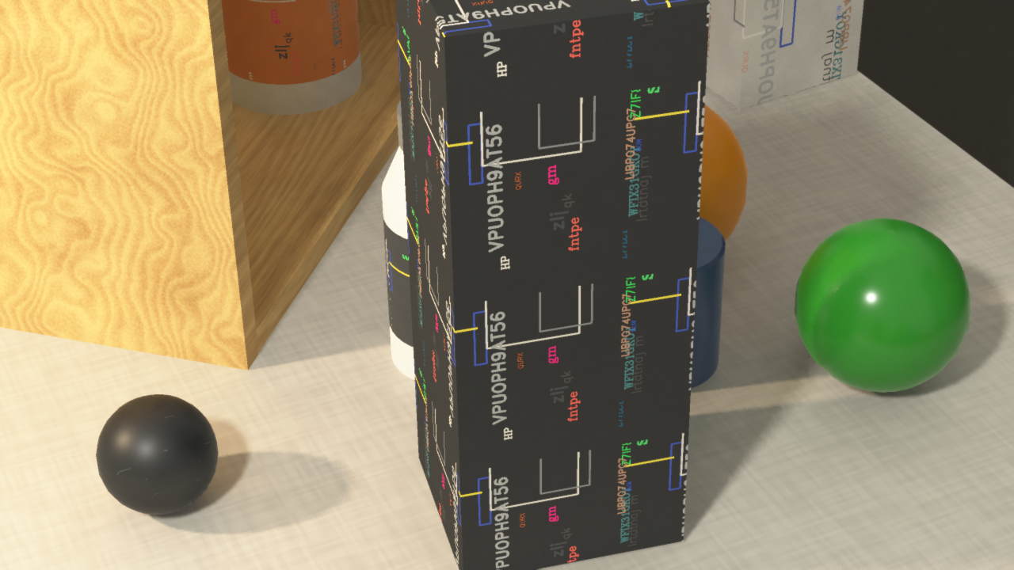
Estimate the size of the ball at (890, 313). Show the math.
Actual size ≈ 6.1 cm
Endpoints: (820, 243), (945, 367)
Apparent size = sqrt((945 - 820)^2 + (367 - 243)^2) = 176 px
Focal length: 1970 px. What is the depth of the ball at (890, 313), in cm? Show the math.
Distance = focal length * actual size / apparent size = 1970 * 6.1 / 176 = 68.3 cm
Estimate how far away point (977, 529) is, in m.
0.647
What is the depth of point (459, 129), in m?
0.535
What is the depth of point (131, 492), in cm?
63.8
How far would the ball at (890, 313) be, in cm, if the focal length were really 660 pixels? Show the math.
Distance = focal length * actual size / apparent size = 660 * 6.1 / 176 = 22.9 cm
